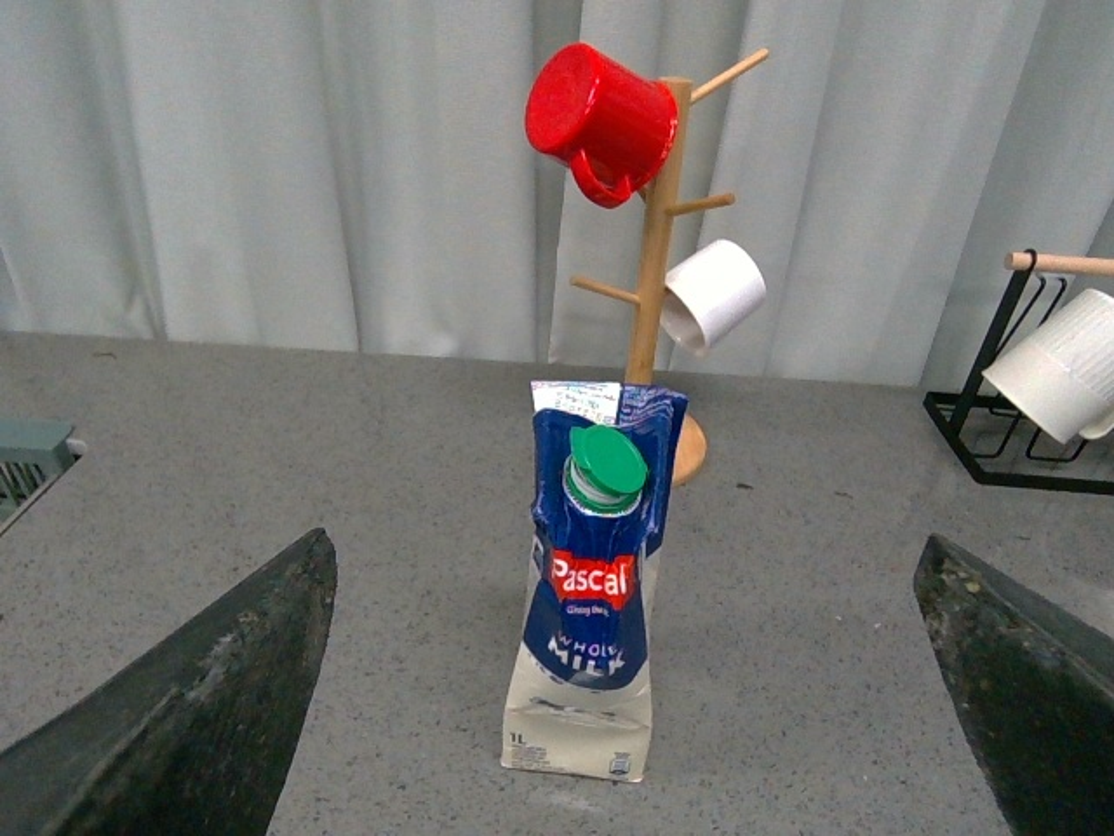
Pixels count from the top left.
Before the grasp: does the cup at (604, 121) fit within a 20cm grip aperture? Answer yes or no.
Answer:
Yes.
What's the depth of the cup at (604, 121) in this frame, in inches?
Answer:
15.9in, roughly.
